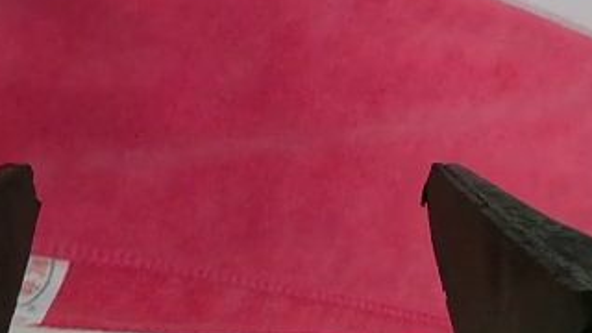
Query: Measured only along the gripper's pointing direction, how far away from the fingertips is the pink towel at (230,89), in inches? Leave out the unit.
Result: 3.0
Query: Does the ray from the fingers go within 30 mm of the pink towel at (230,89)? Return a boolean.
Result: false
